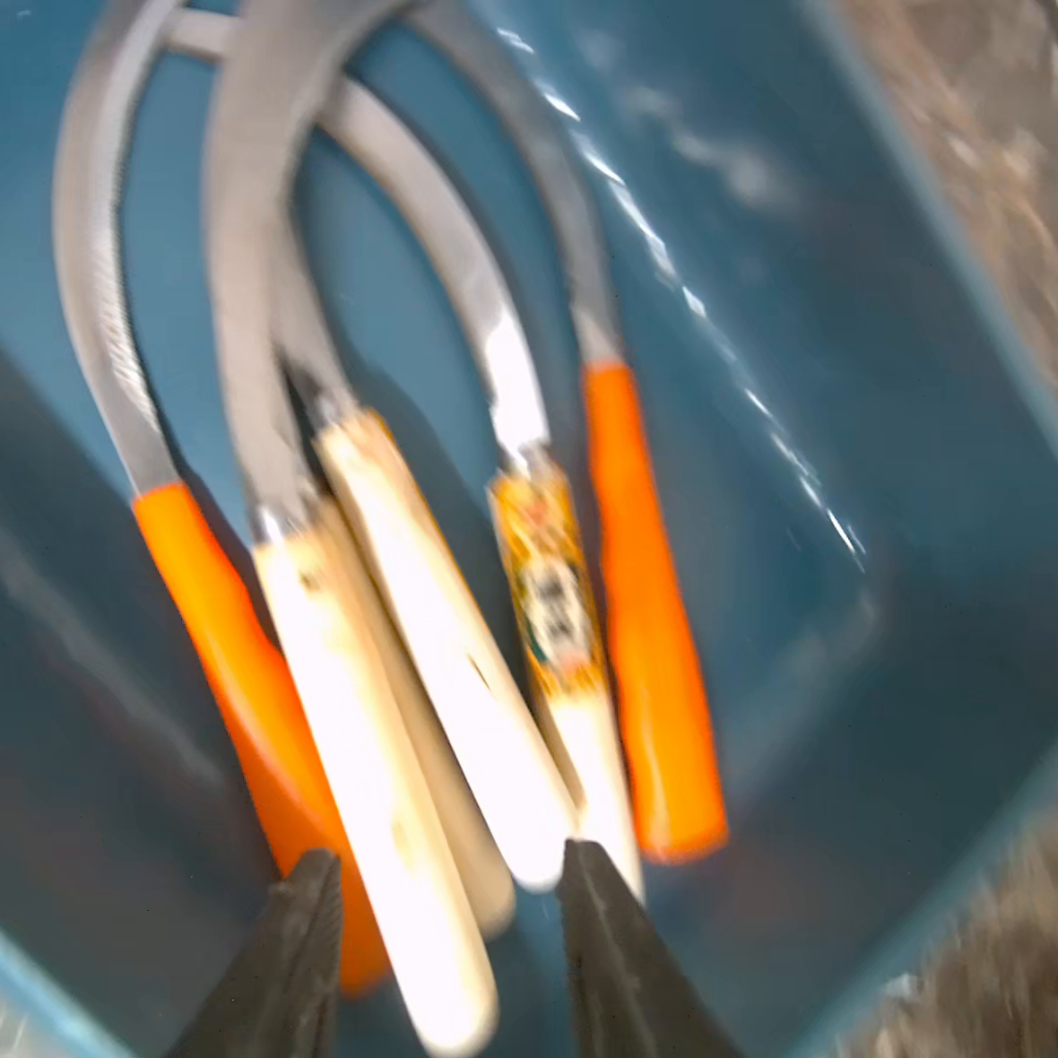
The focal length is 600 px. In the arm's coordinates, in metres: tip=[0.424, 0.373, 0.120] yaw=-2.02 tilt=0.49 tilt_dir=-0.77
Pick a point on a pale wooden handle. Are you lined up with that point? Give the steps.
Pale wooden handle: pixel (432, 939)
Where the gripper would land: (418, 750)
Error right in the image ≈ 0.003 m
Error up in the image ≈ -0.039 m
Image right, in the arm's axes = (cos(yaw), sin(yaw)) = (cos(-2.02), sin(-2.02)) = (-0.434, -0.901)
Image up, in the arm's axes = (-sin(yaw), cos(yaw)) = (0.901, -0.434)
Move = error right × image right + error up × image up = 0.003 × (-0.434, -0.901) + (-0.039) × (0.901, -0.434) = (-0.036, 0.014) m
New position = tip + move = (0.424, 0.373) + (-0.036, 0.014) = (0.388, 0.387) m
Length of the move = √((-0.036)² + 0.014²) = 0.039 m
Lined up (within 0.02 m)? 0.039 ≥ 0.02, so no
